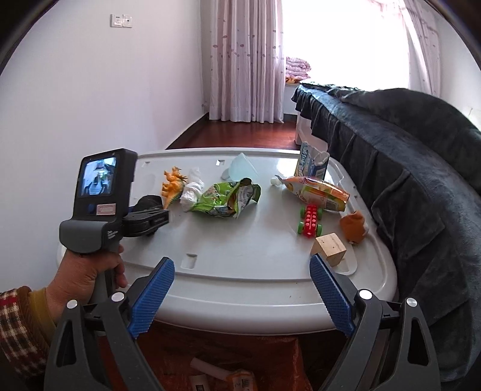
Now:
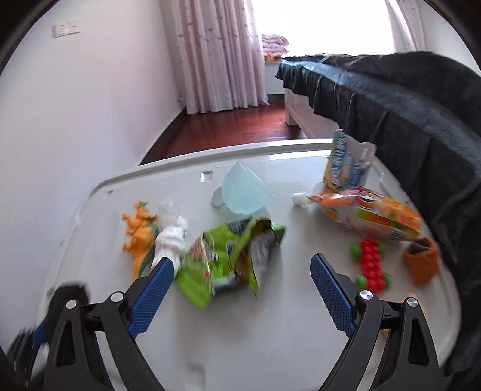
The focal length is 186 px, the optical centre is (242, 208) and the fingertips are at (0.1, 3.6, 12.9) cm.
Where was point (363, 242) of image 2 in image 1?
[307, 206]
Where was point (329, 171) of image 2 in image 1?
[298, 168]
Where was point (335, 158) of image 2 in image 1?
[301, 159]
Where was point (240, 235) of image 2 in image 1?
[234, 186]
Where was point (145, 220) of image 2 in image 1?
[178, 177]
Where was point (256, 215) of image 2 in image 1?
[244, 177]
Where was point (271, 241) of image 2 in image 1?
[250, 193]
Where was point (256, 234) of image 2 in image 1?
[243, 185]
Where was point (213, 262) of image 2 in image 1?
[217, 197]
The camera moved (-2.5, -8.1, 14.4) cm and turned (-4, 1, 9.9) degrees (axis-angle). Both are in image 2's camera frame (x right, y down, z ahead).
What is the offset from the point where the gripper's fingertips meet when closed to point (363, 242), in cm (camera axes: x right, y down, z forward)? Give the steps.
Match in image 1: (307, 206)
Lens distortion: too large to triangulate
Depth by eye ≈ 16.6 cm
Right of the camera ≈ 13.1 cm
Down from the camera ≈ 3.6 cm
From the fingertips = (right, down, depth) - fingertips = (13.1, 3.6, 16.6) - (0.1, 3.6, 12.9) = (13.0, 0.0, 3.7) cm
Between the fingers? no
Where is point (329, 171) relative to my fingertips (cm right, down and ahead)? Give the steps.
Match in image 1: (298, 168)
Lens distortion: too large to triangulate
Depth by eye ≈ 23.2 cm
Right of the camera ≈ 12.1 cm
Down from the camera ≈ -5.1 cm
From the fingertips = (right, down, depth) - fingertips = (12.1, -5.1, 23.2) - (0.1, 3.6, 12.9) = (12.0, -8.7, 10.3) cm
Between the fingers? no
